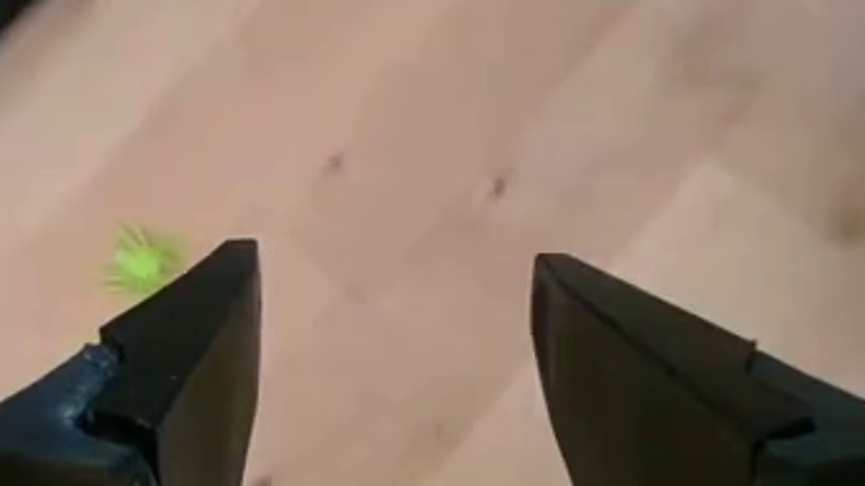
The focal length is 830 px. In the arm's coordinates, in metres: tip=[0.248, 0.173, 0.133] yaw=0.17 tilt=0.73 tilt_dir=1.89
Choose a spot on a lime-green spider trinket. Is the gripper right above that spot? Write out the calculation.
Lime-green spider trinket: at (147, 259)
Going straight down, the gripper lands at: (415, 389)
Gap right in the picture ≈ -0.085 m
Gap up in the picture ≈ 0.041 m
Picture right, in the arm's axes = (cos(yaw), sin(yaw)) = (cos(0.17), sin(0.17)) = (0.986, 0.169)
Picture up, in the arm's axes = (-sin(yaw), cos(yaw)) = (-0.169, 0.986)
Move = gap right * picture right + gap up * picture up = -0.085 * (0.986, 0.169) + 0.041 * (-0.169, 0.986) = (-0.091, 0.026) m
New position = tip + move = (0.248, 0.173) + (-0.091, 0.026) = (0.157, 0.199) m
Length of the move = sqrt((-0.091)^2 + 0.026^2) = 0.095 m
Lined up (within 0.02 m)? 0.095 >= 0.02, so no
